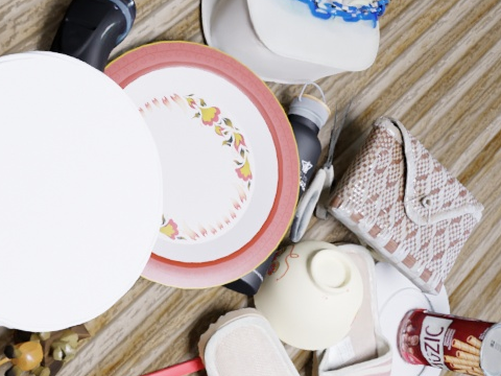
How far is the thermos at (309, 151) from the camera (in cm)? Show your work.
Edge pixels: (320, 89), (246, 295)
Real size parallel to the image plane ~ 22.4 cm
Apparent size = sqrt((320 - 246)**2 + (295 - 89)**2) = 219 px
Focal length ~ 960 px
Depth = focal length * real size / apparent size = 960 * 22.4 / 219 = 98.2 cm
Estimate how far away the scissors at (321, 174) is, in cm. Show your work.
Edge pixels: (348, 104), (299, 242)
Real size parallel to the image plane ~ 15.3 cm
Apparent size = sqrt((348 - 299)**2 + (242 - 104)**2) = 146 px
Depth = focal length * real size / apparent size = 960 * 15.3 / 146 = 100.6 cm
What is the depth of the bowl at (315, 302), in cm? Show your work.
Edge pixels: (341, 249), (282, 342)
Real size parallel to the image plane ~ 11.4 cm
Apparent size = sqrt((341 - 282)**2 + (342 - 249)**2) = 110 px
Depth = focal length * real size / apparent size = 960 * 11.4 / 110 = 99.5 cm
